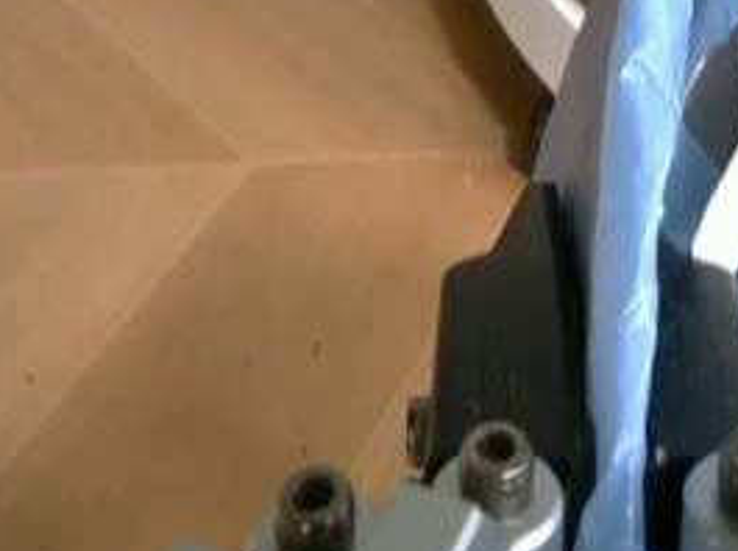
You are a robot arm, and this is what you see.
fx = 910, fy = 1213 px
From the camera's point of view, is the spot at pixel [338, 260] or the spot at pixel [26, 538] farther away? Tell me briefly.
The spot at pixel [338, 260] is further away.
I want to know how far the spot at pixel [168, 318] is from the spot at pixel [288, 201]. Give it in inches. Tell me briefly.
It's about 3.6 inches.
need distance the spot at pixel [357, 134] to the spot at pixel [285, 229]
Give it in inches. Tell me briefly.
Best guess: 2.9 inches.
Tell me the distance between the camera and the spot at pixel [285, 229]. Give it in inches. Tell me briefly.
It's about 21.9 inches away.
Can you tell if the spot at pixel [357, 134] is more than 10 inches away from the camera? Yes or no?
Yes.
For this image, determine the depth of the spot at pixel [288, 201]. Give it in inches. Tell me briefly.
22.2 inches.
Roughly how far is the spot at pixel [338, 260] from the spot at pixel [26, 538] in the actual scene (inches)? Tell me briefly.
Roughly 7.9 inches.
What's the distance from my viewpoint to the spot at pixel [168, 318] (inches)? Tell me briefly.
It's roughly 20.5 inches from the lens.
